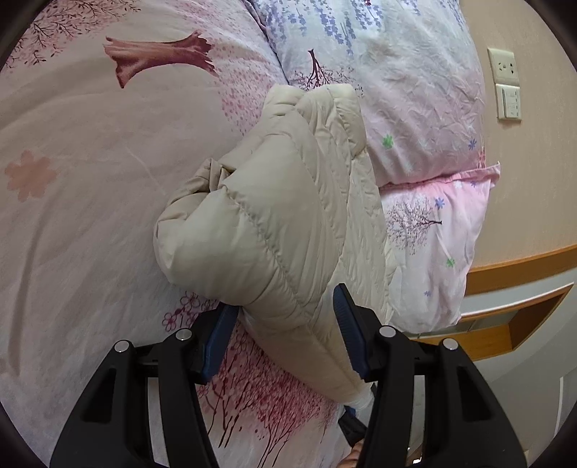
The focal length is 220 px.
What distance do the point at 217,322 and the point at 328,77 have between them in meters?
0.297

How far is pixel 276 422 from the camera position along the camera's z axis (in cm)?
15.2

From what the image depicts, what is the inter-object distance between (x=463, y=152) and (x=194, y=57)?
43.7cm

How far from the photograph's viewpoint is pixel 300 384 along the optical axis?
202mm

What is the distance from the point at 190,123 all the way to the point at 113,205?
0.071 meters

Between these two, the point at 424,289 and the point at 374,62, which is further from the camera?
the point at 424,289

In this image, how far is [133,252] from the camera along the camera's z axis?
0.080 m

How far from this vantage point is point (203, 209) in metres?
0.081

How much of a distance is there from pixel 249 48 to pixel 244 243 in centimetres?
21.9

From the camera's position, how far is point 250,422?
0.123 meters

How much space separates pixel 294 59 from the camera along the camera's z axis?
0.746 ft

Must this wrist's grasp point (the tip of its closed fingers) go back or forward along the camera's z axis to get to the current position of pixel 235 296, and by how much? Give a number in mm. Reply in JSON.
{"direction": "back", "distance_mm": 38}

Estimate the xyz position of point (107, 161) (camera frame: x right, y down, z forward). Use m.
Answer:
(-0.077, -0.031, 0.068)

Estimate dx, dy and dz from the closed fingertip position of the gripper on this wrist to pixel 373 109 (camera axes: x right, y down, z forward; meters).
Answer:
(0.121, -0.210, 0.131)

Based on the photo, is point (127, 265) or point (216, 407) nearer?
point (127, 265)

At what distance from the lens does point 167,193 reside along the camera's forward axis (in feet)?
0.325

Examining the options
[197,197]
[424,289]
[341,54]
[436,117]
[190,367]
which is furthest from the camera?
[424,289]

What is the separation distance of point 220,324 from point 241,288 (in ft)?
0.059

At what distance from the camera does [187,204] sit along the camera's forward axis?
88mm

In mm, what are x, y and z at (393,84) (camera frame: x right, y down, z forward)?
(150, -212, 236)

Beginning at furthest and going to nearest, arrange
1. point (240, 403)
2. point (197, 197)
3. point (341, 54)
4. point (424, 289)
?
point (424, 289), point (341, 54), point (240, 403), point (197, 197)

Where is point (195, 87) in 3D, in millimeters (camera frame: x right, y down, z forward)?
(-61, -98, 116)

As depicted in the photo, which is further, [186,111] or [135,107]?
[186,111]

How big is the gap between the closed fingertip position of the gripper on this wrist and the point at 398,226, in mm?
356

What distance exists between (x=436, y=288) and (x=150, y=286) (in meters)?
0.541

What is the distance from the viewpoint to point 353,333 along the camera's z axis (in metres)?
0.085

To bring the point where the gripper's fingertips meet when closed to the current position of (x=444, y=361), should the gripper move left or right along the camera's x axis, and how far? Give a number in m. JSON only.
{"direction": "right", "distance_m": 0.056}
